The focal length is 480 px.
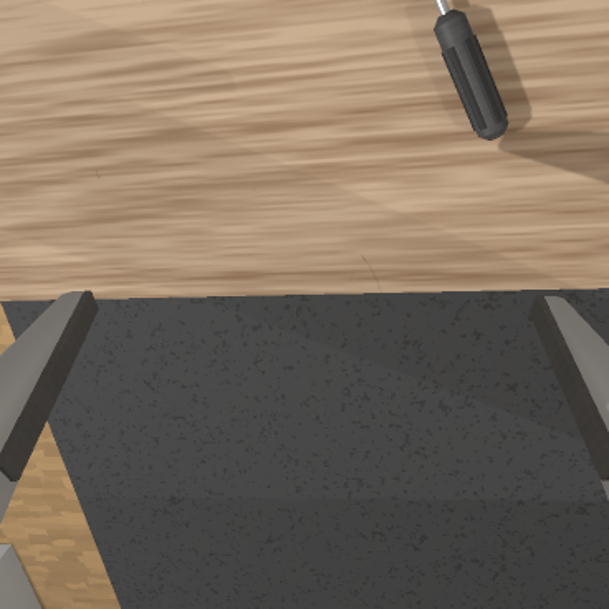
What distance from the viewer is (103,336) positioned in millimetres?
230

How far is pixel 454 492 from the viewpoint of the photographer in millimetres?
235

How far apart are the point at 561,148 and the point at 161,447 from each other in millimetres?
225

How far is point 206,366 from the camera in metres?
0.227

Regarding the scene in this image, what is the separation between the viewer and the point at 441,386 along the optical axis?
21.0 cm

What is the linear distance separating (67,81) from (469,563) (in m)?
0.283

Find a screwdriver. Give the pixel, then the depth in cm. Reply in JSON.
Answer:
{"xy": [450, 23], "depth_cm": 13.6}

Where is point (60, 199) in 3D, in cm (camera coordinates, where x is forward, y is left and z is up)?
(20.1, 10.1, 4.5)

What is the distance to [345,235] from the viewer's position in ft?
0.610

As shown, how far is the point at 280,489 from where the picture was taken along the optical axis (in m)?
0.253

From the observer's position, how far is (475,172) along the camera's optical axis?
0.166 metres

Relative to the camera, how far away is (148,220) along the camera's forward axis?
19.8 centimetres

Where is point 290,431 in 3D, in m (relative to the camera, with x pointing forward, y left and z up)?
(0.236, 0.006, -0.058)
